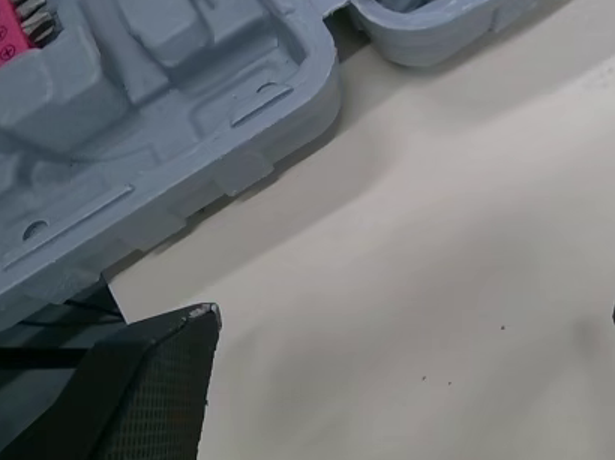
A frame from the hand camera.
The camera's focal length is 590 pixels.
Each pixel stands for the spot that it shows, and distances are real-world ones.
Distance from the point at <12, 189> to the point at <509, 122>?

Best guess: 12.9 centimetres.

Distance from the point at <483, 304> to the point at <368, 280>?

Best guess: 2.6 centimetres.

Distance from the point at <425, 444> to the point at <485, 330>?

Best guess: 2.7 centimetres.

